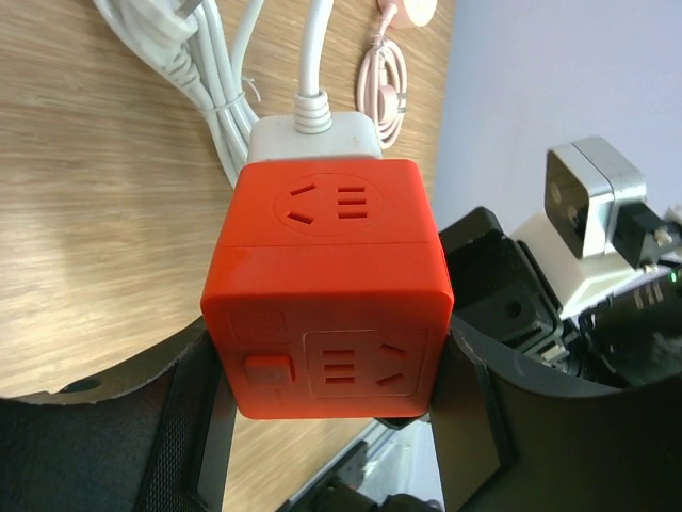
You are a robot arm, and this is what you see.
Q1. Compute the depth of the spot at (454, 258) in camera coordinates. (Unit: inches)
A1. 8.8 inches

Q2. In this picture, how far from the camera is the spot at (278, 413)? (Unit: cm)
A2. 12.2 centimetres

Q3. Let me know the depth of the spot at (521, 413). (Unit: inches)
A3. 2.6 inches

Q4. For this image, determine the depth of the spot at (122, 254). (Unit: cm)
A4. 24.1 centimetres

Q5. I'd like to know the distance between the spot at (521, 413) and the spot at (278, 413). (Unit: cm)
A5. 7.7 centimetres

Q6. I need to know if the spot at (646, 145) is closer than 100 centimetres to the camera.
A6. Yep

